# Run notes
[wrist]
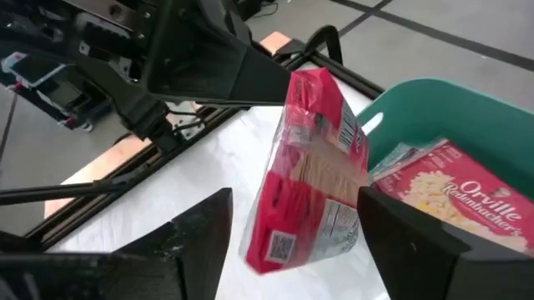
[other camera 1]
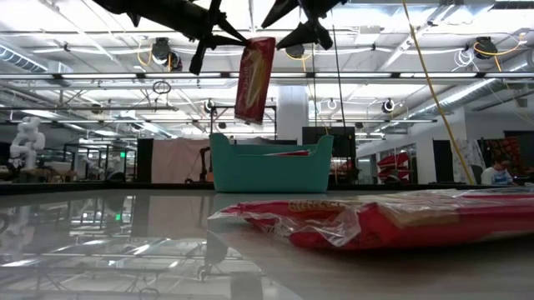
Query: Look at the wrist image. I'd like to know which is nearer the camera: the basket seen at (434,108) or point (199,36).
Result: point (199,36)
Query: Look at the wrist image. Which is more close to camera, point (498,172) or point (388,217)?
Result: point (388,217)
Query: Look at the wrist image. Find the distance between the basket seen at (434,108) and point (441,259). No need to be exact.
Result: approx. 13 inches
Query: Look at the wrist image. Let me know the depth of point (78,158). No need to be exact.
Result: approx. 86 inches
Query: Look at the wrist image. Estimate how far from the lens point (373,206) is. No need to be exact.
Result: approx. 4 inches
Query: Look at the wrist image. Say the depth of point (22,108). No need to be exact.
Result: approx. 125 inches
